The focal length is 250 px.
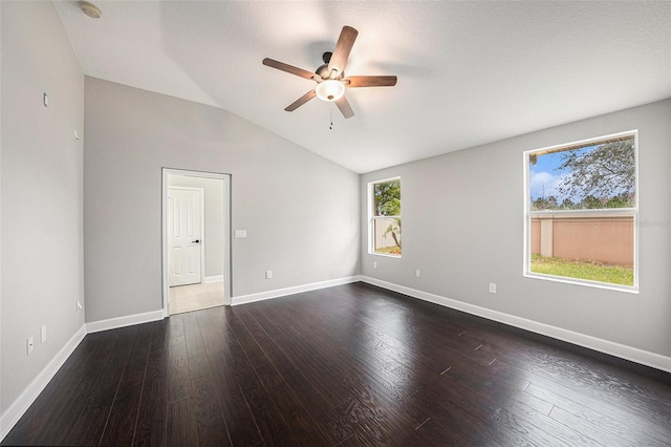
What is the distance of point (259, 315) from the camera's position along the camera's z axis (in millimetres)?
3596

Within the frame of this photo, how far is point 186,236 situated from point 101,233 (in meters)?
2.28

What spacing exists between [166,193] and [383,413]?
11.9 ft

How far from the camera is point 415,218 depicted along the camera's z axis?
4.41 meters

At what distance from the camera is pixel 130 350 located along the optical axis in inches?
102

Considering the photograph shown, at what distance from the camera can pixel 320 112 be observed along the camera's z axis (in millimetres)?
3477

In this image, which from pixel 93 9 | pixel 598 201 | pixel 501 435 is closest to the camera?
pixel 501 435

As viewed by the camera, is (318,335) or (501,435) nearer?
(501,435)

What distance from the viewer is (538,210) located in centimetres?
304

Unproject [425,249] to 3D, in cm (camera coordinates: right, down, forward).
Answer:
(149, 43, 423)

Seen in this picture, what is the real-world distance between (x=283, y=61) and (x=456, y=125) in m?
2.13

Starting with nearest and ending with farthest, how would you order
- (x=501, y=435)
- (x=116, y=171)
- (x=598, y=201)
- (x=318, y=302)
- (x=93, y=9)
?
(x=501, y=435) → (x=93, y=9) → (x=598, y=201) → (x=116, y=171) → (x=318, y=302)

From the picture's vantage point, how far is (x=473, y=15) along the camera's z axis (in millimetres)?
1790

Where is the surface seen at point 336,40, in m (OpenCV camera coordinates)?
(0.00, -1.64, 2.27)

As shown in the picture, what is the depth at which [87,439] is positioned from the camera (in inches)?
59.4

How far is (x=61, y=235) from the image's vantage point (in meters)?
2.39

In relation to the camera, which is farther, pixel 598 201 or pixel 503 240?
pixel 503 240

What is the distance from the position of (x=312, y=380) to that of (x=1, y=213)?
7.73ft

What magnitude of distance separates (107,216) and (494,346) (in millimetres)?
4707

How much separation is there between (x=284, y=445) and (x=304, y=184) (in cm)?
387

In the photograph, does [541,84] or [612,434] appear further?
[541,84]

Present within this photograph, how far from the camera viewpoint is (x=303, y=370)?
2.23 meters

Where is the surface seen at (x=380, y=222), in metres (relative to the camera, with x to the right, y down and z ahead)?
(0.93, -0.01, 5.30)
